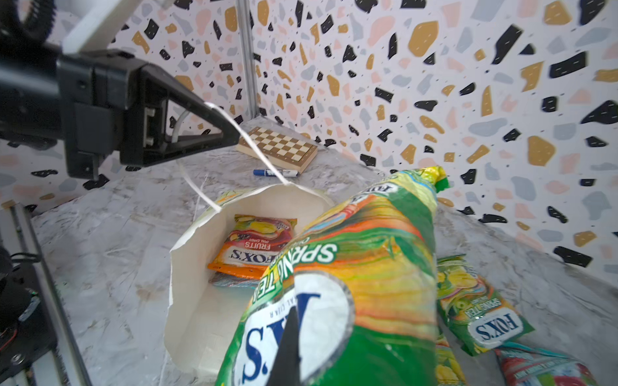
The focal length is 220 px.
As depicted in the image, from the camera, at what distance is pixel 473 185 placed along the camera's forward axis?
0.566 meters

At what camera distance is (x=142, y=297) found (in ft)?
1.255

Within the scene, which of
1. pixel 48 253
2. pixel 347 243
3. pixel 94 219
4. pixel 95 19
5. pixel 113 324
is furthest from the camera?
pixel 94 219

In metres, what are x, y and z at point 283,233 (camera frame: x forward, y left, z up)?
(0.405, 0.048, -0.069)

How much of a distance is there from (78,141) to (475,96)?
634 millimetres

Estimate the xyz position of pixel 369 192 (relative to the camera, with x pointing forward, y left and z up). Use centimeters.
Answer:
(13.7, -3.7, 0.0)

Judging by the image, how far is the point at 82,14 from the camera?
13.3cm

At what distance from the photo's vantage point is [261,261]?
354 mm

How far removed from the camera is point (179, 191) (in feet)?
1.870

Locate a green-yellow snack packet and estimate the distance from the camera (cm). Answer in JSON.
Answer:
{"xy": [367, 255], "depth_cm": 9.3}

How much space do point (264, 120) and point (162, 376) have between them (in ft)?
2.490

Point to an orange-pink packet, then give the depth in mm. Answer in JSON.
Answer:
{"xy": [258, 244], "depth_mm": 383}

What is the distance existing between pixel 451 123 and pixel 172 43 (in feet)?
2.562

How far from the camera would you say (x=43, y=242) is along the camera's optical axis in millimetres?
443

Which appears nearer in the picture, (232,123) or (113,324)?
(232,123)

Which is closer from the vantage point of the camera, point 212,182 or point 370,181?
point 212,182

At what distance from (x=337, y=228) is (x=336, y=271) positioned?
26 millimetres

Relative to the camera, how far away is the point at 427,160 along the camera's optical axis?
24.00 inches

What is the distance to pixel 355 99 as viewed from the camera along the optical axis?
2.146ft
